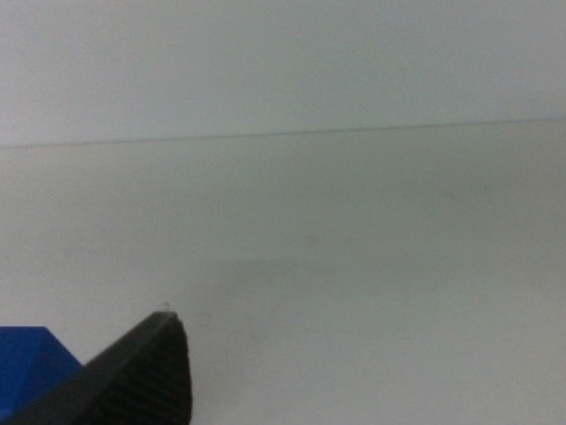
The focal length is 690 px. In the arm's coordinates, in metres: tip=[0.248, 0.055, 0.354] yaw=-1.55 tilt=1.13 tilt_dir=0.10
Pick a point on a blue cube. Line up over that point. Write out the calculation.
Blue cube: at (3, 380)
Where the gripper would land: below the image
Error right in the image ~ -0.234 m
Error up in the image ~ 0.122 m
Image right, in the arm's axes = (cos(yaw), sin(yaw)) = (cos(-1.55), sin(-1.55)) = (0.021, -1.000)
Image up, in the arm's axes = (-sin(yaw), cos(yaw)) = (1.000, 0.021)
Move = error right * image right + error up * image up = -0.234 * (0.021, -1.000) + 0.122 * (1.000, 0.021) = (0.117, 0.237) m
New position = tip + move = (0.248, 0.055) + (0.117, 0.237) = (0.365, 0.292) m
Length of the move = sqrt(0.117**2 + 0.237**2) = 0.264 m
Lined up before the move (within 0.02 m)? 0.264 >= 0.02, so no
